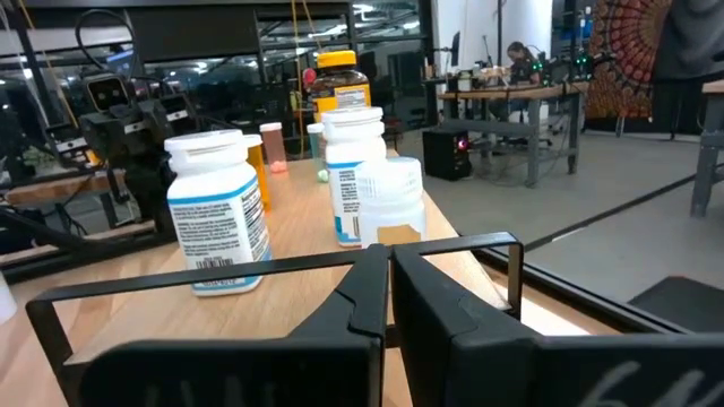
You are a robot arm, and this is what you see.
the white cap located at <388, 176> grip opening: 1 inch
the bottle located at <215, 196> to the white cap located at <388, 176> dist: 4 inches
the white cap located at <388, 176> depth value: 7 inches
